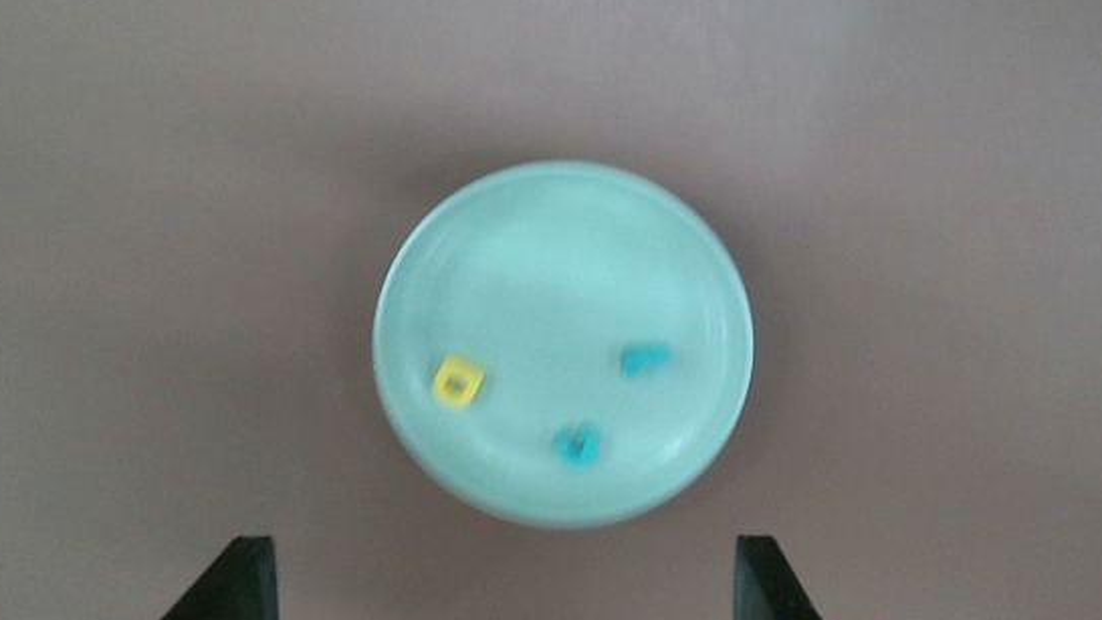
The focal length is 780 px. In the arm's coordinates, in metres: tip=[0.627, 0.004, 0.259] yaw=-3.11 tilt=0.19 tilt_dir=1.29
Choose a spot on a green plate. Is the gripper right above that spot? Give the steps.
Green plate: at (562, 279)
Going straight down, the gripper lands at: (566, 243)
Offset right in the picture: about -0.003 m
Offset up in the picture: about -0.019 m
Picture right, in the arm's axes = (cos(yaw), sin(yaw)) = (cos(-3.11), sin(-3.11)) = (-1.000, -0.032)
Picture up, in the arm's axes = (-sin(yaw), cos(yaw)) = (0.032, -1.000)
Move = offset right * picture right + offset up * picture up = -0.003 * (-1.000, -0.032) + (-0.019) * (0.032, -1.000) = (0.002, 0.019) m
Goal = tip + move = (0.627, 0.004) + (0.002, 0.019) = (0.629, 0.023) m
Length of the move = sqrt(0.002^2 + 0.019^2) = 0.019 m
Lined up (within 0.02 m)? 0.019 < 0.02, so yes
